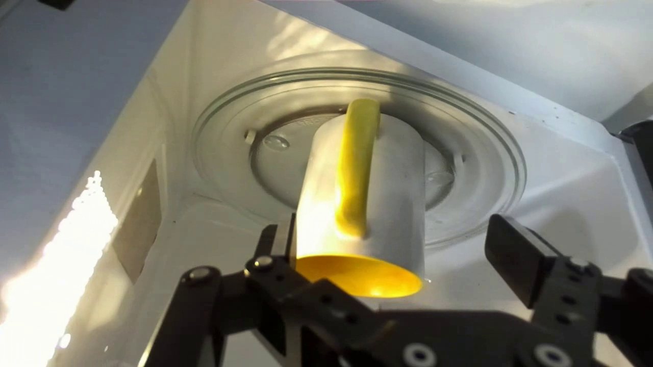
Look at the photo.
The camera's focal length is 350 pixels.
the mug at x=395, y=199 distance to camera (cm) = 19.0
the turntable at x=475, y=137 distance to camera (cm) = 22.9
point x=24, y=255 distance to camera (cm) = 9.8
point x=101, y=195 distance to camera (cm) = 13.5
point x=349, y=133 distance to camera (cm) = 17.0
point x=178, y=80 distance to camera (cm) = 19.5
